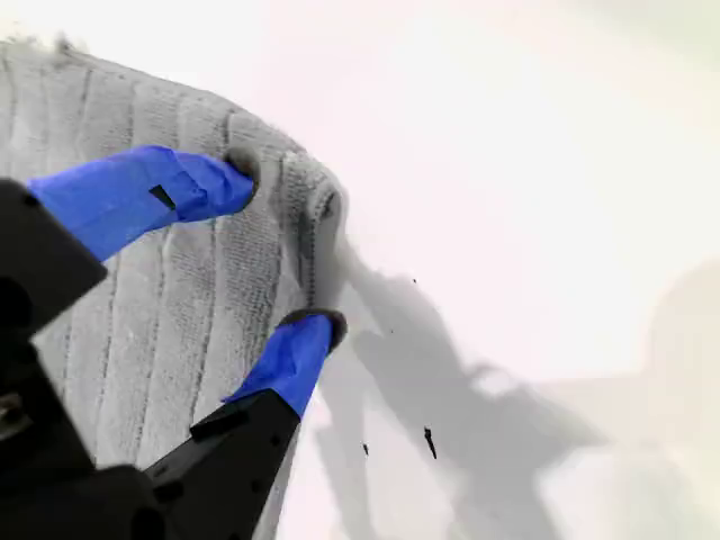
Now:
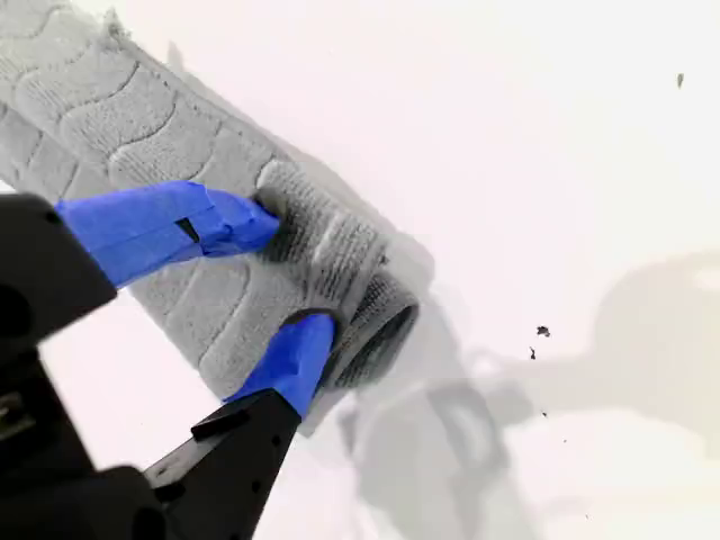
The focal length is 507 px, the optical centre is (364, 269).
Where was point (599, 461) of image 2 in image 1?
out of view
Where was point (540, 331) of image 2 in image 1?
out of view
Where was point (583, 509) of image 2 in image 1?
out of view
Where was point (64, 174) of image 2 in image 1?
out of view
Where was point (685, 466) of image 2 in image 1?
out of view
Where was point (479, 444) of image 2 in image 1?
out of view
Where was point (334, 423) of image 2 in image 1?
out of view
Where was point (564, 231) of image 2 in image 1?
out of view
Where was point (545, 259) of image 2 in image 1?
out of view
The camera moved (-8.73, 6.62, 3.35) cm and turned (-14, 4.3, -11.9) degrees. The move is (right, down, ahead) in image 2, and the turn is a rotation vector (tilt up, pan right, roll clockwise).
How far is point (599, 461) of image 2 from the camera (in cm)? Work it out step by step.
In image 1: out of view, so can't triangulate
Depth ≈ 14.8 cm
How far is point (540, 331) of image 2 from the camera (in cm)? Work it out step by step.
In image 1: out of view, so can't triangulate
Depth ≈ 14.6 cm
